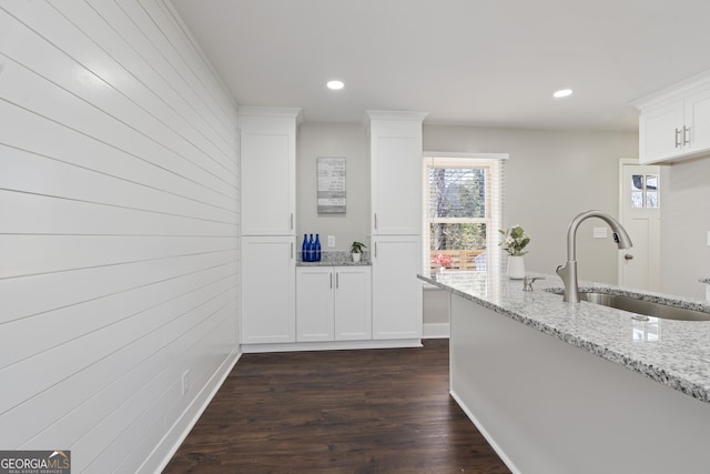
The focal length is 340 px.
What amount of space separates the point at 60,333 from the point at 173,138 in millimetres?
1228

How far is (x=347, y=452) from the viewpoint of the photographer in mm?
1895

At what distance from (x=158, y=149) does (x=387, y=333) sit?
2.78 meters

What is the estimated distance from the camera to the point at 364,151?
3.99 metres

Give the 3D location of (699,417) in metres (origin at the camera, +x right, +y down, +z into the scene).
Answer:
(0.89, 0.47, 0.87)

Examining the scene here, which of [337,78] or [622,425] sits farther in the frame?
[337,78]

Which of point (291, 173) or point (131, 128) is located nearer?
point (131, 128)

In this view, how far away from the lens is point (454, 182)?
4.19 metres

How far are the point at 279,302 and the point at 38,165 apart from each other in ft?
8.75

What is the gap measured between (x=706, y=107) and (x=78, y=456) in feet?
15.2

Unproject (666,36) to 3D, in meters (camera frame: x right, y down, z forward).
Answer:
(2.08, -1.34, 2.24)

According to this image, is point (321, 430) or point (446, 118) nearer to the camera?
point (321, 430)

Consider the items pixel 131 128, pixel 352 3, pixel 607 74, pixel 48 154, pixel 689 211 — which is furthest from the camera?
pixel 689 211

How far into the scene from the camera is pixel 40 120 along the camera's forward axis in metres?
1.02

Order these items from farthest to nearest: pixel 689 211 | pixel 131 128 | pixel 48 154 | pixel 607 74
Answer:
pixel 689 211 > pixel 607 74 > pixel 131 128 > pixel 48 154

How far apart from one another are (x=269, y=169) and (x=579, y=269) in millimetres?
4047

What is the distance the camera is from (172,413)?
1911mm

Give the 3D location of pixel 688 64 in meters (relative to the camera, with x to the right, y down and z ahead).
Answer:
(2.60, -1.34, 2.62)

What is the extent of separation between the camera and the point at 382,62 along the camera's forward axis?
2.59 metres

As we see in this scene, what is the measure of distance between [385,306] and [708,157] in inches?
131

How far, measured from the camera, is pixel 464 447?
1.92 meters

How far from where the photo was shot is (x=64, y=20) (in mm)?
1112

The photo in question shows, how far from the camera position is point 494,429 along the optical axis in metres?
1.92
